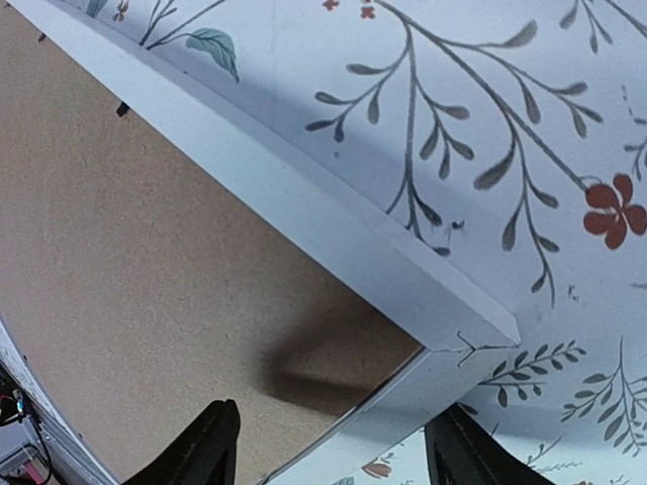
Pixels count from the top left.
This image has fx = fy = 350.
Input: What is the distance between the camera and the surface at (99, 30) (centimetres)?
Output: 9.8
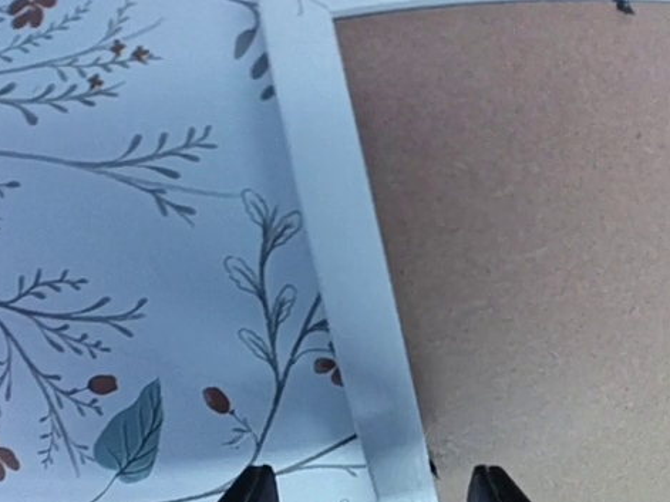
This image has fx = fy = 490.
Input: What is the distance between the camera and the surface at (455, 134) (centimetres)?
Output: 11.1
